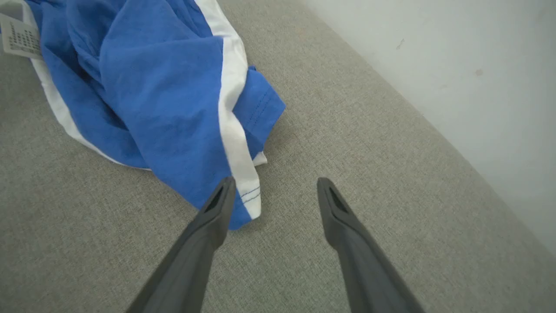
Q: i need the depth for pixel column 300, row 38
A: 29.5 cm
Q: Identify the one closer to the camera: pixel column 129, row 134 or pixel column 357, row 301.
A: pixel column 357, row 301
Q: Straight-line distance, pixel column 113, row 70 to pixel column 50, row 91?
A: 6.3 cm
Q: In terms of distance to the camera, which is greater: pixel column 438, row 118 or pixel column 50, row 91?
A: pixel column 438, row 118
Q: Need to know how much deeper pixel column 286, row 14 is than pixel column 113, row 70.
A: 17.9 cm
